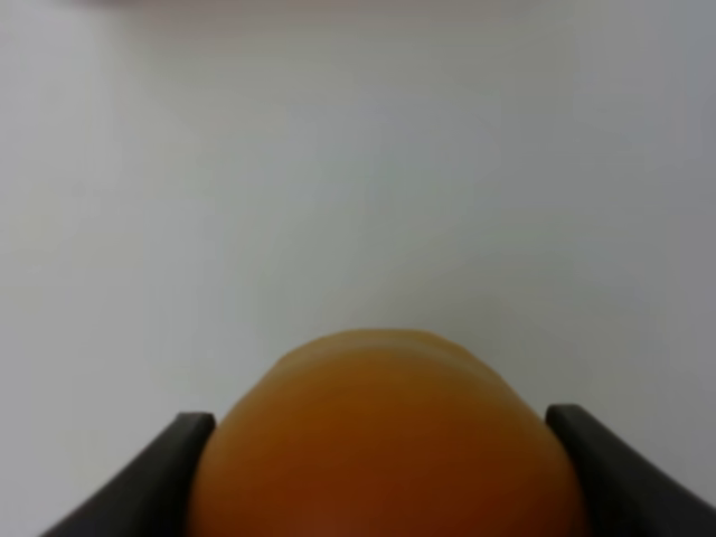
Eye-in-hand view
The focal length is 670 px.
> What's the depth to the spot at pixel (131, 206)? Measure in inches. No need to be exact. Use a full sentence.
The range from the camera to the spot at pixel (131, 206) is 7 in.
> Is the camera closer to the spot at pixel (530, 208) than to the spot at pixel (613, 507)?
no
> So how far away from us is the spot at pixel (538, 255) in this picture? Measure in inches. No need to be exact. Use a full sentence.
Relative to the camera, the spot at pixel (538, 255) sits at a depth of 7 in.
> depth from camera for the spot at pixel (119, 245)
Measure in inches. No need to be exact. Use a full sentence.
The camera depth at the spot at pixel (119, 245) is 7 in.
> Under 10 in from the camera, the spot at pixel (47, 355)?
yes
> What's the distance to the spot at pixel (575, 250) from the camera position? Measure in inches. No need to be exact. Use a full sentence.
Relative to the camera, the spot at pixel (575, 250) sits at a depth of 7 in.
